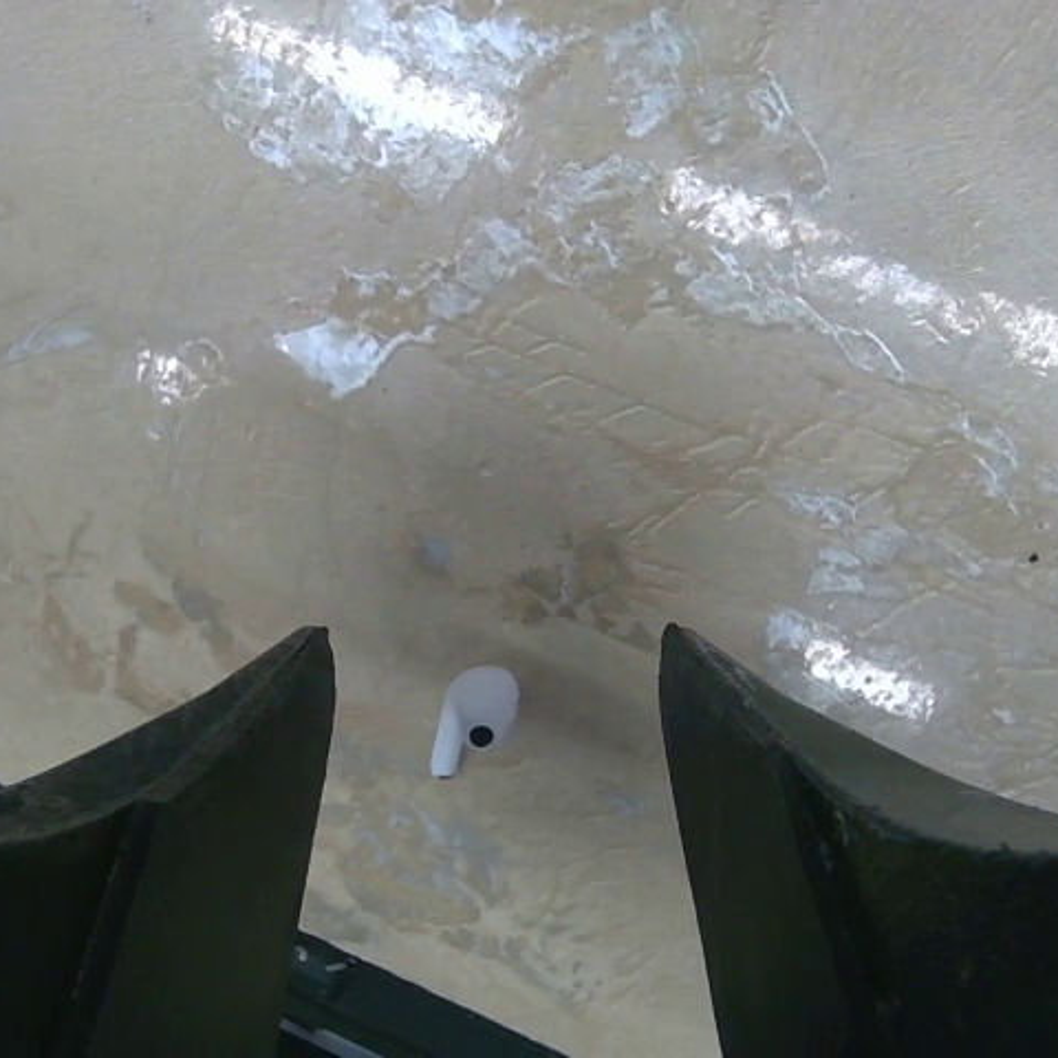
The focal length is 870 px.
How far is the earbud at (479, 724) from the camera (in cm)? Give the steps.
Real size ≈ 1.6 cm
Endpoints: (440, 715), (507, 731)
Size in the image = √((507 − 440)² + (731 − 715)²) = 69 px
Distance = focal length × real size / size in the image = 870 × 1.6 / 69 = 20.2 cm
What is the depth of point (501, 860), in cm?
20.5
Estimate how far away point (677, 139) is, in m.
0.163
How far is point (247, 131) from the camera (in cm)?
17.8
